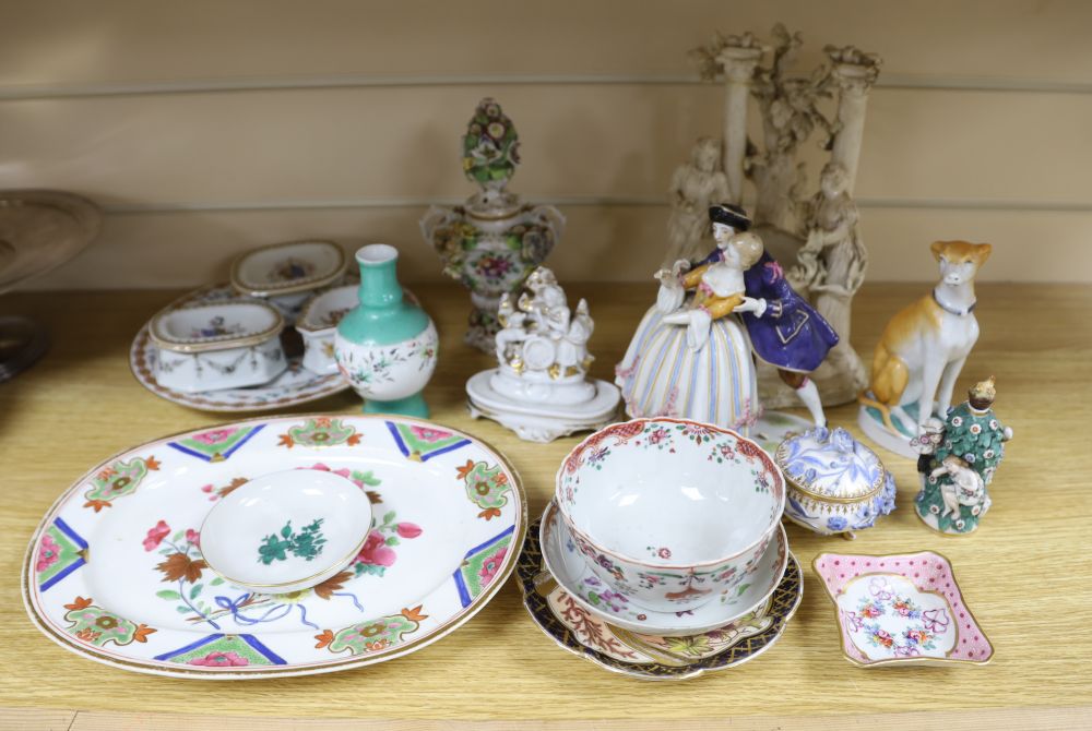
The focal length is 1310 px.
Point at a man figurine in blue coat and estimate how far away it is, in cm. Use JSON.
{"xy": [776, 314], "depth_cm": 89.9}
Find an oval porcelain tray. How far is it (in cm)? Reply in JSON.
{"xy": [223, 630], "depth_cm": 82.1}
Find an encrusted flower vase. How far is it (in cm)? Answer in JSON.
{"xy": [490, 225], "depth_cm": 103.5}
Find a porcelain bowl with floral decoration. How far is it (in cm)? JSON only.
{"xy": [669, 510], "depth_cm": 87.4}
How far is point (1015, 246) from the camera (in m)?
1.181
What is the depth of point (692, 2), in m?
1.073
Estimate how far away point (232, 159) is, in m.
1.158
